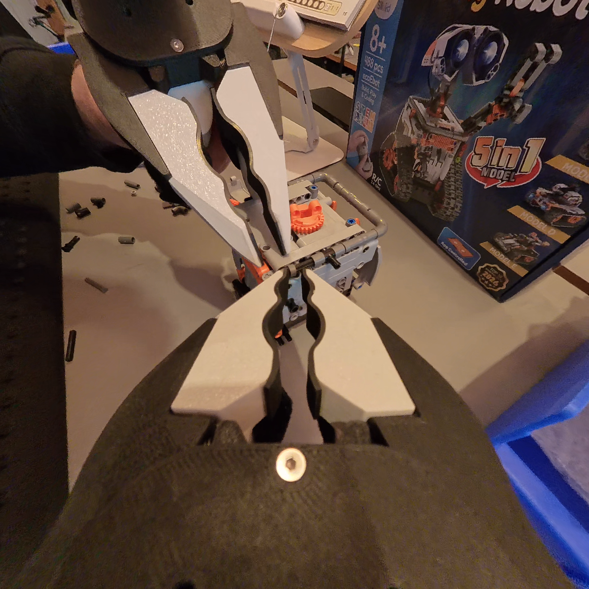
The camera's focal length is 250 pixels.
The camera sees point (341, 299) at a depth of 10.5 cm.
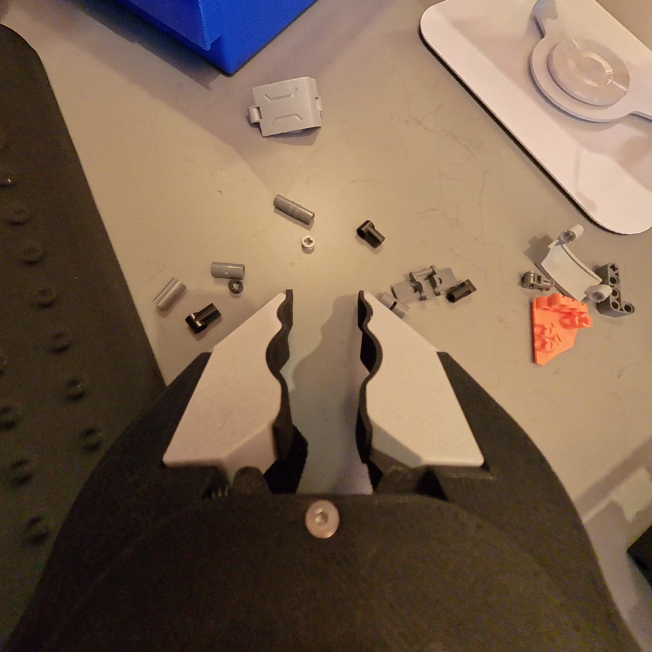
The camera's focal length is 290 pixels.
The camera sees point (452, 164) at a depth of 19.0 cm.
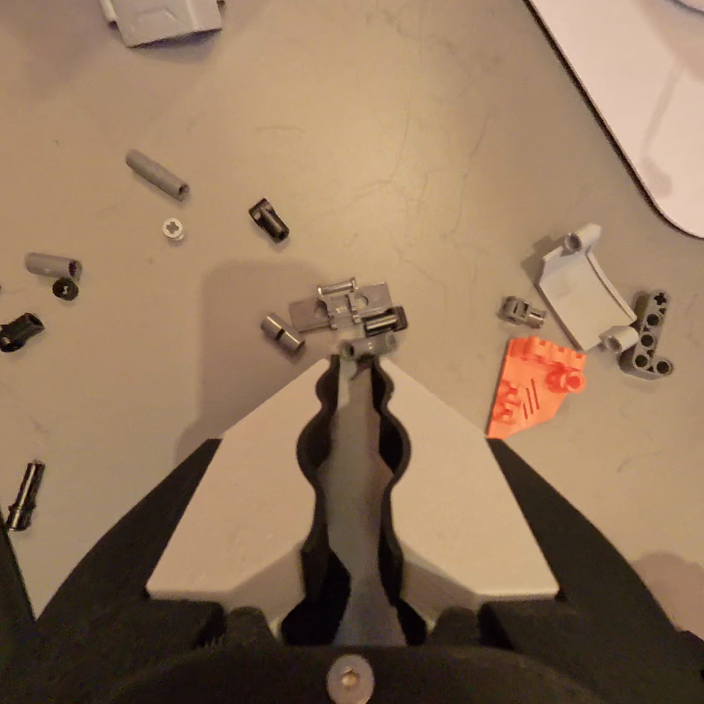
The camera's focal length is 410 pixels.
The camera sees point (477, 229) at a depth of 16.7 cm.
